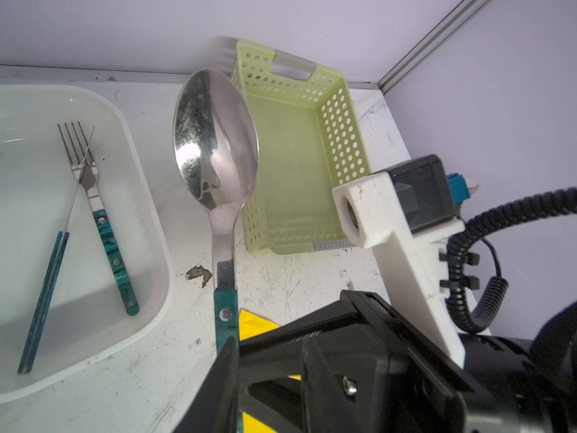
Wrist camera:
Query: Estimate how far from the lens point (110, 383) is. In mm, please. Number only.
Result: 236
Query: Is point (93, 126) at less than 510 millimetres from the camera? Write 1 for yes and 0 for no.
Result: 1
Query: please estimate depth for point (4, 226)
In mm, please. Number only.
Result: 223
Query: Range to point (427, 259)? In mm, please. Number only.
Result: 120
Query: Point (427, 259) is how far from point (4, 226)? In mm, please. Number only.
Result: 362
